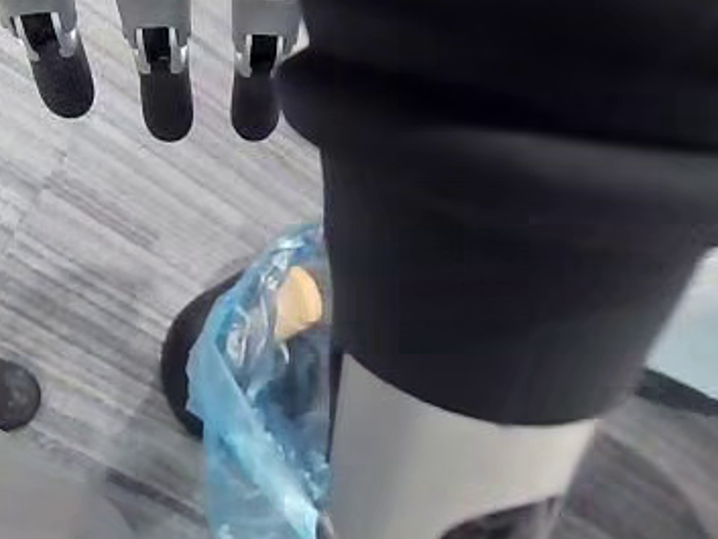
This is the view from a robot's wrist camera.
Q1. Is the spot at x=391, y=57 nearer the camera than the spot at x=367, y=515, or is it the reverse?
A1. spot at x=391, y=57

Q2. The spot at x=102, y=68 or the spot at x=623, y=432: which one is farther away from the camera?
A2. spot at x=623, y=432

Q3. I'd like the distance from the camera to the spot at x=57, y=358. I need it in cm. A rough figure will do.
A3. 54

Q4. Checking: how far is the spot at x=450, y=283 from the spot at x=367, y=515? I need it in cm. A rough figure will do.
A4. 4

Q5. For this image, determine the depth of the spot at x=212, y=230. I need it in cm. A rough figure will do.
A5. 62

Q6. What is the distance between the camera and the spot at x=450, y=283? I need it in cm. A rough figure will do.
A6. 7

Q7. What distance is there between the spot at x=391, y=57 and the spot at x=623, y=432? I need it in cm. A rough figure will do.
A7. 93

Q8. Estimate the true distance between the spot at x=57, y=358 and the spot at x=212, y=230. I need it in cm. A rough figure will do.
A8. 19

